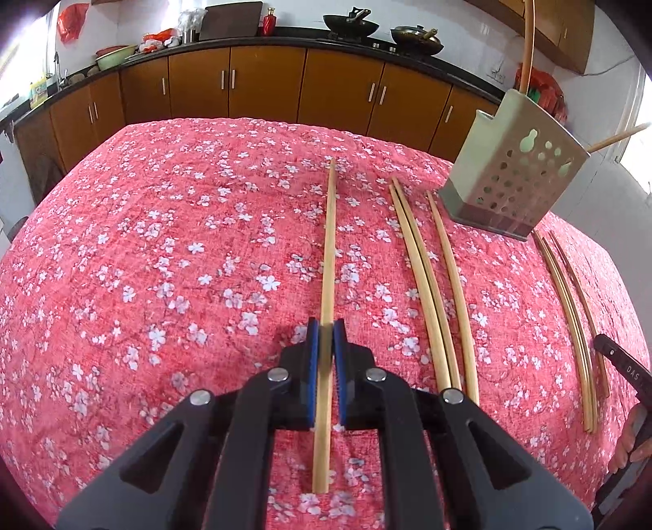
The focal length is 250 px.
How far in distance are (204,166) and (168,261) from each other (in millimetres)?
122

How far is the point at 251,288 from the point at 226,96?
4.499 feet

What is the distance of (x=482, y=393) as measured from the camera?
119mm

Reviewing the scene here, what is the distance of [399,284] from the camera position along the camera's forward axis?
0.163 meters

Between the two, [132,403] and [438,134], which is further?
[438,134]

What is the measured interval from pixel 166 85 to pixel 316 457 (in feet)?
5.383

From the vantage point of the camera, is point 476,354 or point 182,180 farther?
point 182,180

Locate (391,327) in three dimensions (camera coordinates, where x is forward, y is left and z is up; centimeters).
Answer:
(14.1, -3.9, -3.6)

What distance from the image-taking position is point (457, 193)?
22.1 cm

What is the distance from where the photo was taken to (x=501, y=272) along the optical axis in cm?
19.1

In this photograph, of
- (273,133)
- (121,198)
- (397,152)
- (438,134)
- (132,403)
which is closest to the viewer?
(132,403)

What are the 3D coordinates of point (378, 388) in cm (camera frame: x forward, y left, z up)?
(6.7, -1.6, -3.7)

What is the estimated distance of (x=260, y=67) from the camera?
36.48 inches

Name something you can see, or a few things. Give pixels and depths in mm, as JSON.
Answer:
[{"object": "perforated beige utensil holder", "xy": [515, 168], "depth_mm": 169}]

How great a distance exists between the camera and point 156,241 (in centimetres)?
15.1

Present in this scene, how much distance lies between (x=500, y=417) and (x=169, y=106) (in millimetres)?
1712

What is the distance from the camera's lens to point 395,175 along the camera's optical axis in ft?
0.846

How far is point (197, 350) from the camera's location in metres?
0.112
